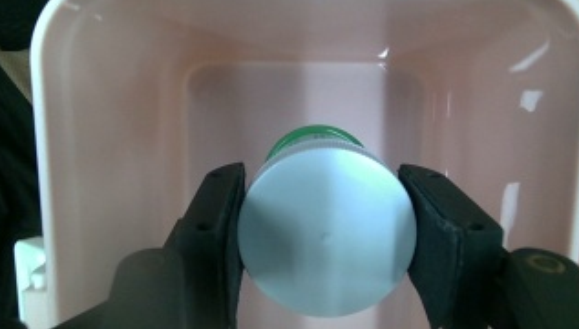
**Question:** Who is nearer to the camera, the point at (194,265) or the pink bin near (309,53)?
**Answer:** point at (194,265)

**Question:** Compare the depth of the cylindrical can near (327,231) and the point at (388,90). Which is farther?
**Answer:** point at (388,90)

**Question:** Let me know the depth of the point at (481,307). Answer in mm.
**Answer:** 74

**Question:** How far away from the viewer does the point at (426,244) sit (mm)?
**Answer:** 83

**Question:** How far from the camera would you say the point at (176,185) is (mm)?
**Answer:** 240

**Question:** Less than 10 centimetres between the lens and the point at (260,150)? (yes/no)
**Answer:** no

